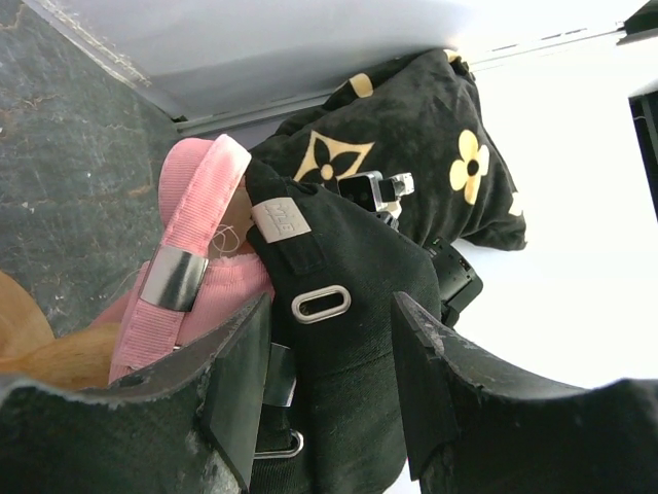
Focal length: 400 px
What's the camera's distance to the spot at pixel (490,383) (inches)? It's about 2.6 in away.
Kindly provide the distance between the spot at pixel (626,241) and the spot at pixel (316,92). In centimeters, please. It comes to 71.9 cm.
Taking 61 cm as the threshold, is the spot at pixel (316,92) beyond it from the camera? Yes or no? yes
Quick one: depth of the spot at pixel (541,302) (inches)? The depth is 32.5 in.
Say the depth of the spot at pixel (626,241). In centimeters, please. Close to 83.5 cm.
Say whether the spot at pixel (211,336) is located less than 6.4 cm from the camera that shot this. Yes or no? no
